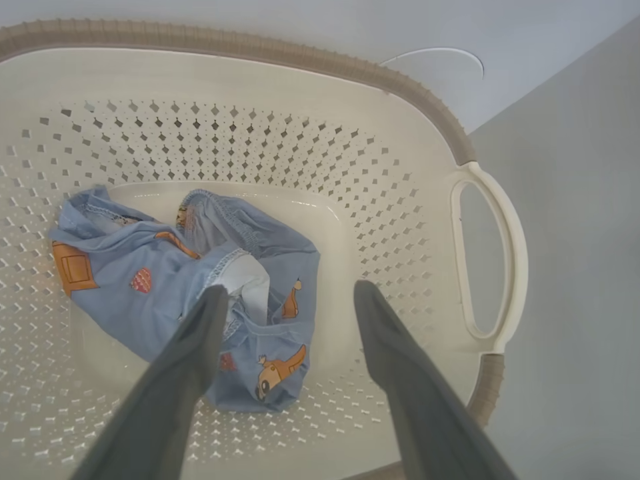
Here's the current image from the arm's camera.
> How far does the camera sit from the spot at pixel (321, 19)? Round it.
Depth: 20 cm.
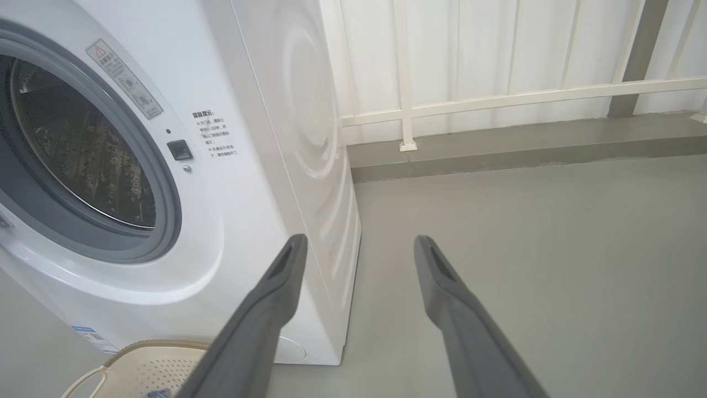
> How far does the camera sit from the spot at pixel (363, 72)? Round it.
Depth: 109 cm.
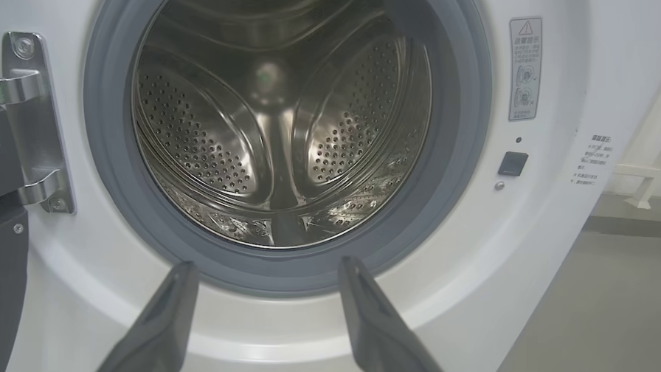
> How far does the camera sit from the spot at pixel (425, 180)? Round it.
Depth: 37 cm.
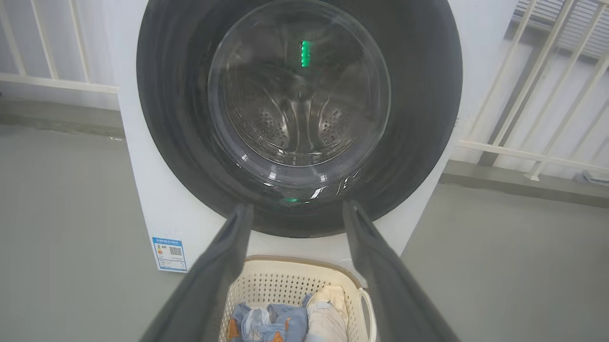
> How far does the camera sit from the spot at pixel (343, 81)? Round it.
Depth: 41 cm.
